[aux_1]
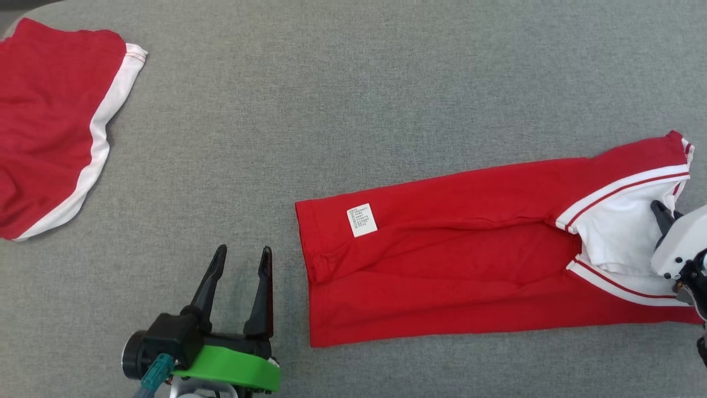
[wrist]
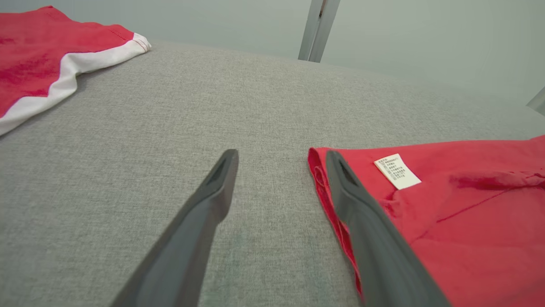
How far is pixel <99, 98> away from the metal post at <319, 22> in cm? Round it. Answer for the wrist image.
60cm
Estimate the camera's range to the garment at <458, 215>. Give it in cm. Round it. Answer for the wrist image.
18cm
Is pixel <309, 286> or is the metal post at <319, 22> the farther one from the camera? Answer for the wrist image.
The metal post at <319, 22>
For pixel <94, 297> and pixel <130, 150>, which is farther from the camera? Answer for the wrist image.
Pixel <130, 150>
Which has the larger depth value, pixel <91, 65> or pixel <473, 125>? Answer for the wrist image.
Pixel <473, 125>
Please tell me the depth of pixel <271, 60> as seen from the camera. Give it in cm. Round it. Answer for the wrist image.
35cm
